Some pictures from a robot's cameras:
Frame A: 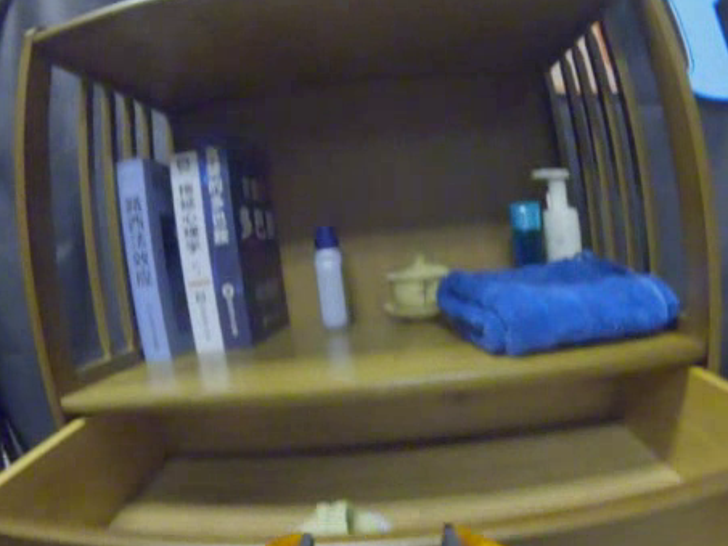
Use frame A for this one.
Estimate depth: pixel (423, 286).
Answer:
Roughly 587 millimeters
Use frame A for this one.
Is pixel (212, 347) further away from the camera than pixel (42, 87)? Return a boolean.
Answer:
True
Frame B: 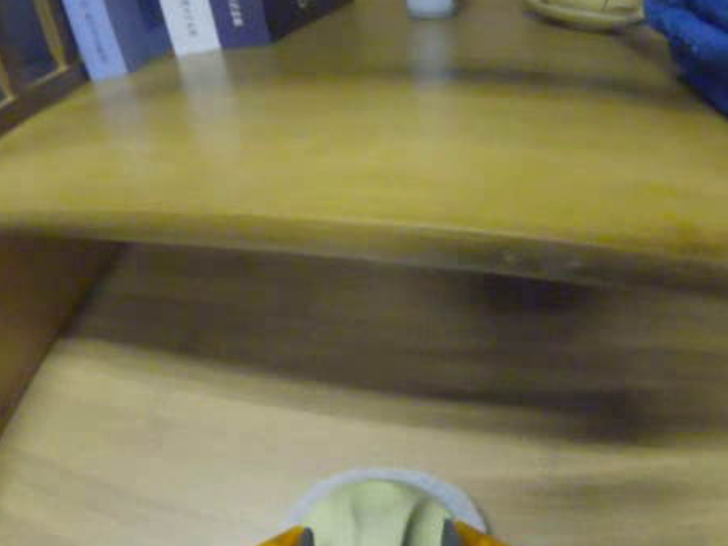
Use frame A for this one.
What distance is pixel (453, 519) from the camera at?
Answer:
Roughly 342 millimeters
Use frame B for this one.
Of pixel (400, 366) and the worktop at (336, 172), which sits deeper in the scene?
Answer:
Pixel (400, 366)
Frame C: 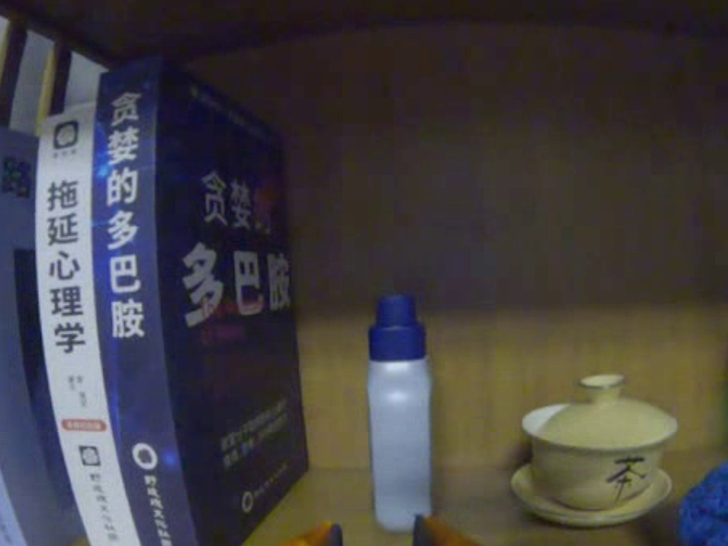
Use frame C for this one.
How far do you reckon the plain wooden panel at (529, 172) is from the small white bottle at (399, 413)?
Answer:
Roughly 204 millimeters
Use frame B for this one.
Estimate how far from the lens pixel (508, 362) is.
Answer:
Roughly 230 millimeters
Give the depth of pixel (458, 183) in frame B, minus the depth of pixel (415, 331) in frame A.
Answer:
-405 millimeters
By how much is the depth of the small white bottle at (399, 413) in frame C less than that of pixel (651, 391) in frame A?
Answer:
168 millimeters
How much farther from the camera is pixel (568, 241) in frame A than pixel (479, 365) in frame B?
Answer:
360 millimeters
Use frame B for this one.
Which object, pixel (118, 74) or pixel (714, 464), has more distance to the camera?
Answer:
Pixel (118, 74)
